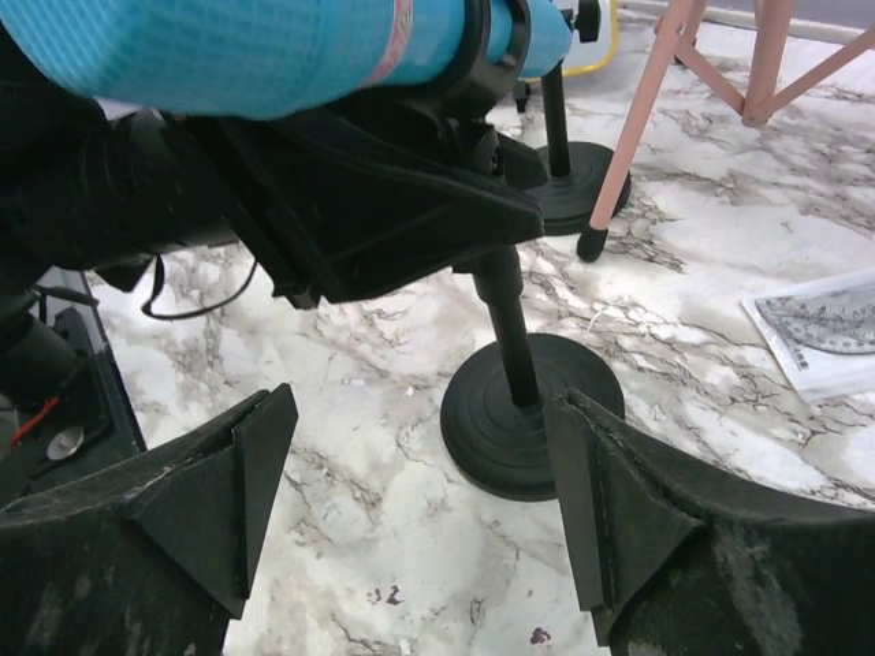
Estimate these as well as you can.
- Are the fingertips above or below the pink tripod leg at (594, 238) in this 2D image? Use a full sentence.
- In the 2D image, the fingertips are below the pink tripod leg at (594, 238).
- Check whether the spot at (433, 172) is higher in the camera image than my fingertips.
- Yes.
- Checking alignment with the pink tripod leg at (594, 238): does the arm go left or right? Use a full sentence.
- Relative to my fingers, the pink tripod leg at (594, 238) is on my right.
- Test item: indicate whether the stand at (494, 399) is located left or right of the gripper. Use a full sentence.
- To line up with the stand at (494, 399), the gripper must shift right.
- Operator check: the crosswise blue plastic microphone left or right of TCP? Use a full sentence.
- With respect to the fingers, the crosswise blue plastic microphone is located on the left.
